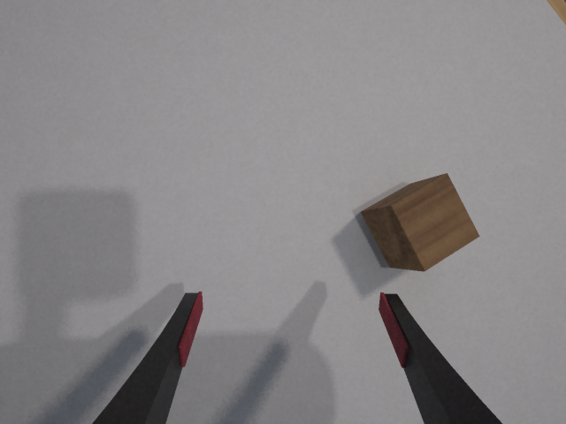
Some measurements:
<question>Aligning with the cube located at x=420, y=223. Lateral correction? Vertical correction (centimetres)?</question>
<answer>Right: 5 cm, up: 1 cm.</answer>
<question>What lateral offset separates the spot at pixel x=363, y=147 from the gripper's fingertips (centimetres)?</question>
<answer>Right: 4 cm.</answer>
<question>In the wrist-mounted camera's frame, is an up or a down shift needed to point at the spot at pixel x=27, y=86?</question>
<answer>Up.</answer>
